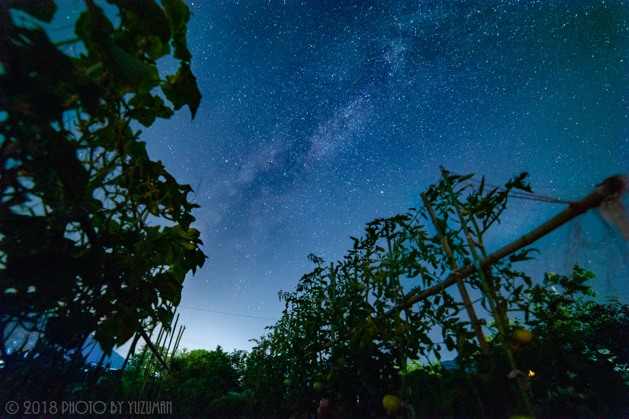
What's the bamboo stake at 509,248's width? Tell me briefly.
Somewhere near 3.5 centimeters.
